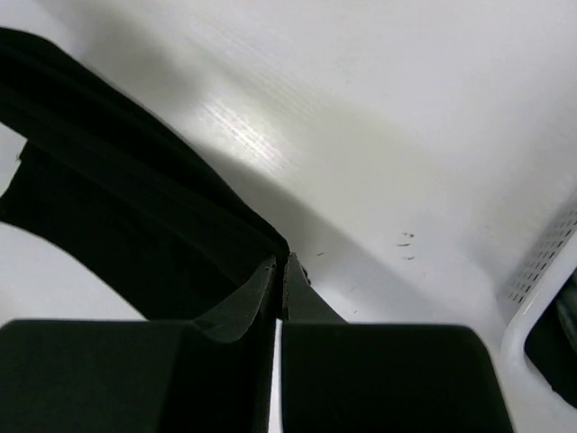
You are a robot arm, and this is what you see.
clothing (x, y) - (x=118, y=198)
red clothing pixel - No red clothing visible
the point at (x=137, y=82) depth estimate - 35cm
